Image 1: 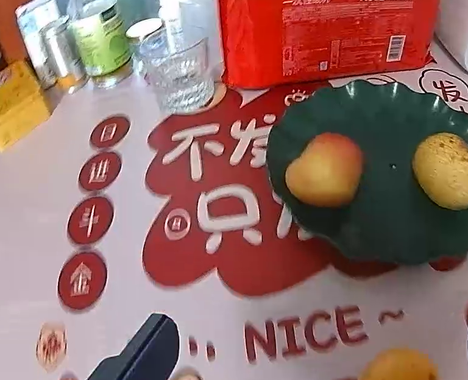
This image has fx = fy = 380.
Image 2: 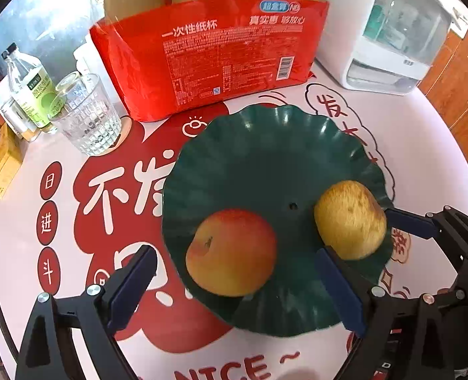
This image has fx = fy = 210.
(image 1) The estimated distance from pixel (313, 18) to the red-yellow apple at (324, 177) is 20.9 cm.
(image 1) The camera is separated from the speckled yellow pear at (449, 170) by 27.5 cm.
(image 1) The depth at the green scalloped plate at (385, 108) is 39.3 cm.
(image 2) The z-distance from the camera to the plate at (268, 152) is 22.0 cm.
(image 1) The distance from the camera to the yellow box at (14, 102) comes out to 46.9 cm.
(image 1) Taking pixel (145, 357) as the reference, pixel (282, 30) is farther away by 29.9 cm.
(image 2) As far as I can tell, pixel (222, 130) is 21.6 cm from the camera.
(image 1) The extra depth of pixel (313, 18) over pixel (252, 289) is 9.0 cm.
